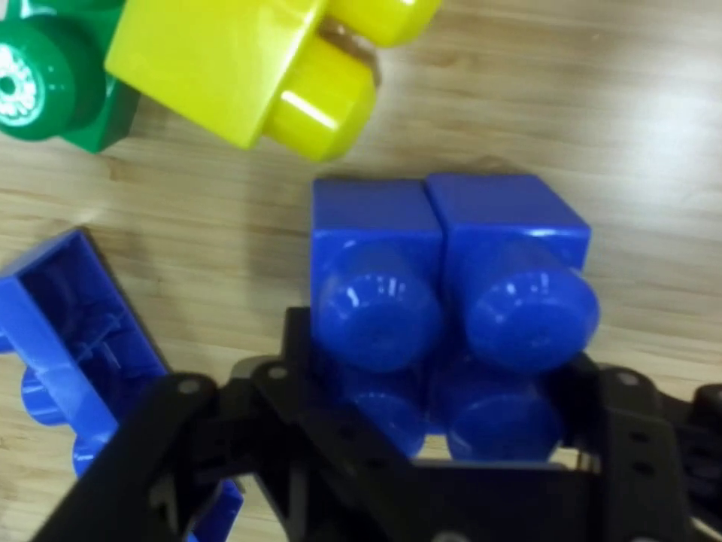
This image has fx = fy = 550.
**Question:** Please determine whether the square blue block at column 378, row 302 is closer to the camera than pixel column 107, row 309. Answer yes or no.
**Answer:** yes

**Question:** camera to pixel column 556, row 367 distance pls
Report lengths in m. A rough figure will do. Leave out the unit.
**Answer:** 0.14

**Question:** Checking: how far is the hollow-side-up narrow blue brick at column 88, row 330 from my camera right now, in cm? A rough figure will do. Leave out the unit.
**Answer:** 17

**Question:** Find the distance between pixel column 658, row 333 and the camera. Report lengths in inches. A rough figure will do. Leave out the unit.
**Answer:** 7

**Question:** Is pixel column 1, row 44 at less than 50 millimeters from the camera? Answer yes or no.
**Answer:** no

